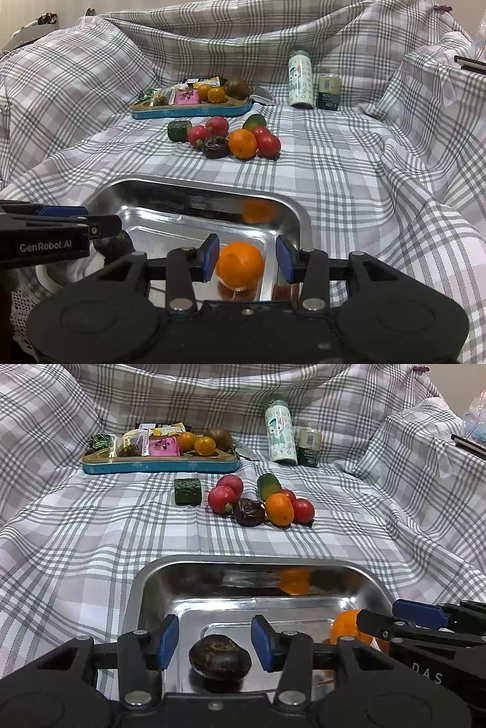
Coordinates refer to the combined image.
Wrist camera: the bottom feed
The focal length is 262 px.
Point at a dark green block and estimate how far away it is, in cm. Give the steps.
Pixel: (188, 491)
Endpoints: (174, 493), (201, 491)
Size in the image = √((201 - 174)² + (493 - 491)²) = 27 px
Actual size ≈ 3.7 cm
Distance from the camera = focal length · actual size / size in the image = 262 · 3.7 / 27 = 35.9 cm
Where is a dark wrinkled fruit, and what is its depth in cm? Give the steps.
Pixel: (249, 512)
Endpoints: (233, 509), (266, 517)
Size in the image = √((266 - 233)² + (517 - 509)²) = 34 px
Actual size ≈ 4.2 cm
Distance from the camera = focal length · actual size / size in the image = 262 · 4.2 / 34 = 32.4 cm
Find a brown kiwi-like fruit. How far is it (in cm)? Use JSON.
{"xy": [219, 439], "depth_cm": 47.9}
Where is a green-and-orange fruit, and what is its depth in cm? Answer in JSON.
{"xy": [268, 486], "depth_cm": 37.9}
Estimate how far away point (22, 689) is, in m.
0.051
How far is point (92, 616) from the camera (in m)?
0.201
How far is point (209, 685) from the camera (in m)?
0.181
